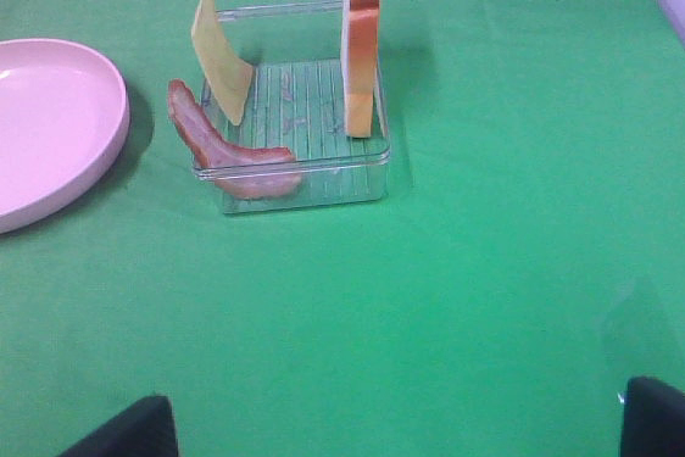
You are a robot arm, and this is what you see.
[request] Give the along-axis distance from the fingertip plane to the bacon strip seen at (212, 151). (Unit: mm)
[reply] 321 millimetres from the fingertips.
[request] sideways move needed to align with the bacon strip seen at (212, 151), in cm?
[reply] Just about 11.4 centimetres left.
